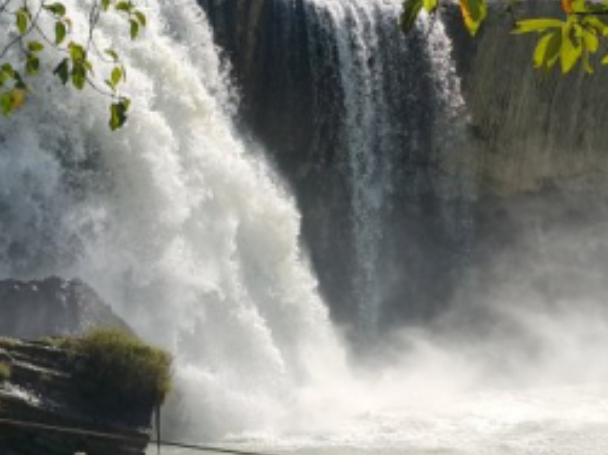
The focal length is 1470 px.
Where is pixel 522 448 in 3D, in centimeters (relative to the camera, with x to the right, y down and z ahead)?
(227, 230, 1515)

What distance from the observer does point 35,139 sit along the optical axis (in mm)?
18358

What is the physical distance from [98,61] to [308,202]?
7663 mm

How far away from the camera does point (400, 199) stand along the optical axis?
2682 centimetres

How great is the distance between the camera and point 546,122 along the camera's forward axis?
1110 inches

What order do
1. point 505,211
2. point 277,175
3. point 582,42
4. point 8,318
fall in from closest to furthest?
point 582,42, point 8,318, point 277,175, point 505,211

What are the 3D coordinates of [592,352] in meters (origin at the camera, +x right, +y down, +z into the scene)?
(5.27, 2.29, 26.56)

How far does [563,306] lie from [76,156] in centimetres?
1295

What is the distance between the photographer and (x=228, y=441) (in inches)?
628

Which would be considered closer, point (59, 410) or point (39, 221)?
point (59, 410)

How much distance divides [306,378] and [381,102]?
18.9 feet

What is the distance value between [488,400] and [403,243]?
283 inches

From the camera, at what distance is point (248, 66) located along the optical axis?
23.1 m

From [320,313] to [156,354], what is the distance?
8728 millimetres

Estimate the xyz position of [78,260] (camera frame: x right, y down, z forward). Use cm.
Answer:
(-275, 40, 1839)

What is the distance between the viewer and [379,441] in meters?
15.8

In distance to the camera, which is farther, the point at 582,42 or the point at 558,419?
the point at 558,419

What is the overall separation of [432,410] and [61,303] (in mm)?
5862

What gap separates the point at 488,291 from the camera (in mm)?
27876

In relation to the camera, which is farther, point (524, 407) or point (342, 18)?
point (342, 18)

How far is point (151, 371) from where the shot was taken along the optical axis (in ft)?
40.5

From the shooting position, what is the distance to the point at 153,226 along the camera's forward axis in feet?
61.3

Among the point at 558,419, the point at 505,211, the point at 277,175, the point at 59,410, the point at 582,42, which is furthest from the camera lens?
the point at 505,211
